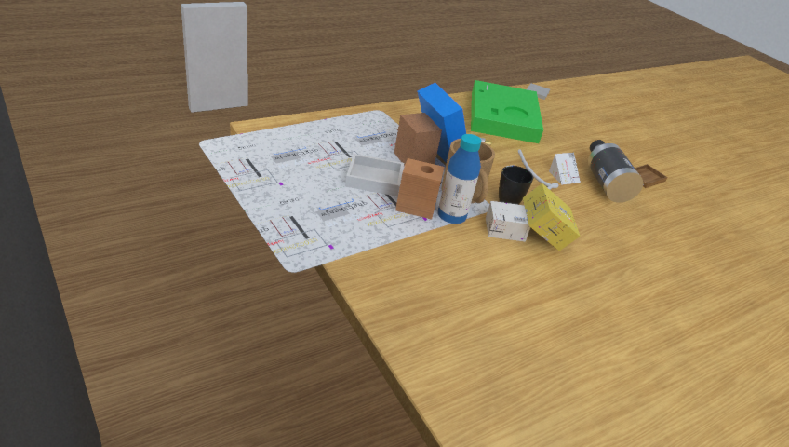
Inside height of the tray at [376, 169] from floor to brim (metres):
0.017
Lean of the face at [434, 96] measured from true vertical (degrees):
68
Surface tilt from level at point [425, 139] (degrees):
90
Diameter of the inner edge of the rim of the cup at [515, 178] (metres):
0.049
